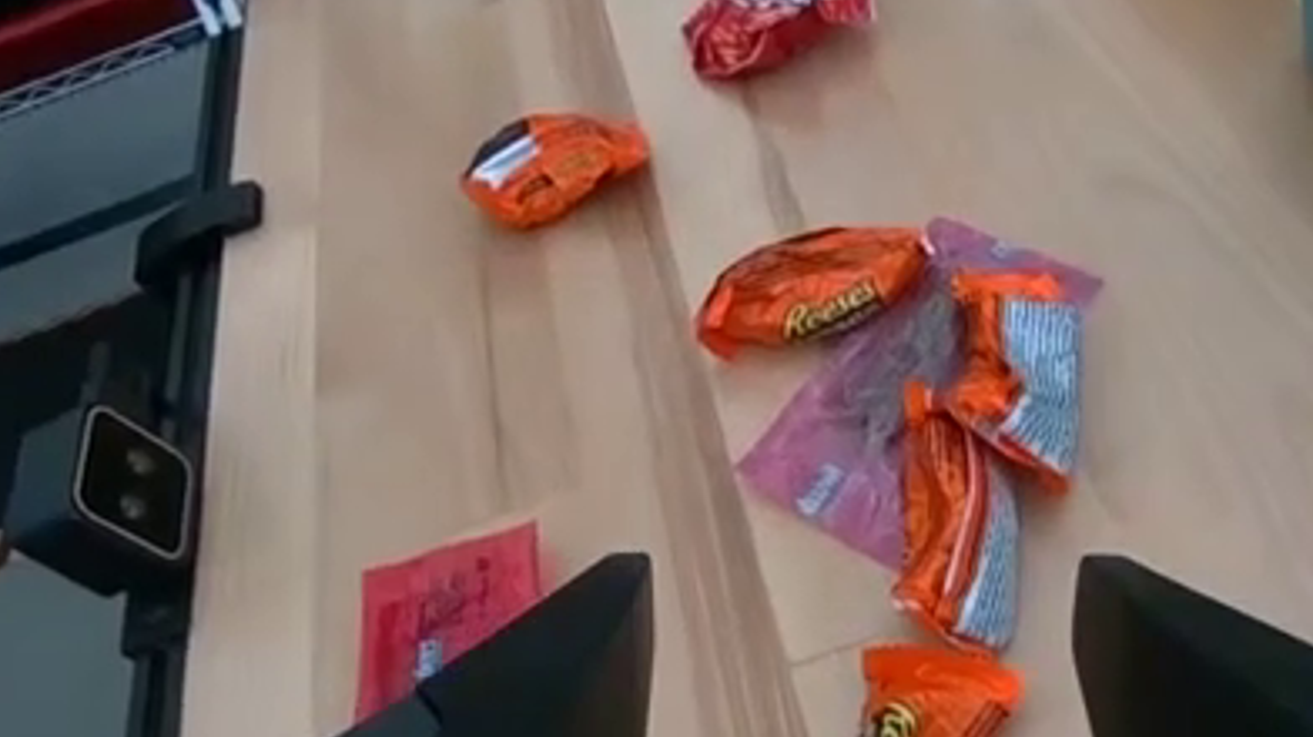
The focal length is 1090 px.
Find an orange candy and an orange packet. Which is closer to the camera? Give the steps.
Orange candy: pixel (544, 162), depth ~ 40.3 cm
Orange packet: pixel (818, 279), depth ~ 33.9 cm
Depths: 33.9 < 40.3
Answer: orange packet
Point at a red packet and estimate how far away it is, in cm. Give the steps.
Position in the image: (453, 594)
Edge pixels: (362, 649), (535, 529)
Span in the image = sqrt((535 - 362)**2 + (649 - 529)**2) = 211 px
Actual span ~ 6.3 cm
Depth = focal length * actual span / span in the image = 1090 * 6.3 / 211 = 32.5 cm
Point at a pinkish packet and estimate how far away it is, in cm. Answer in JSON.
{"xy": [818, 463], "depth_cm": 31.8}
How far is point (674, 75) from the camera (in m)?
0.44
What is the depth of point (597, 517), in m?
0.33
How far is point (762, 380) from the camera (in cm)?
34.4
